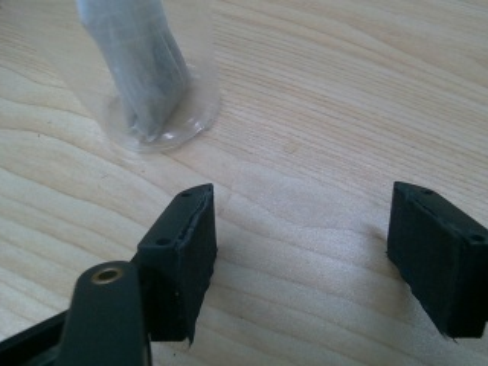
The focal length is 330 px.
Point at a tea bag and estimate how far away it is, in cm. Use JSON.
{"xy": [125, 23], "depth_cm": 10.1}
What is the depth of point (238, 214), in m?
0.11
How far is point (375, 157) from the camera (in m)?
0.13
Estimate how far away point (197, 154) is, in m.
0.13
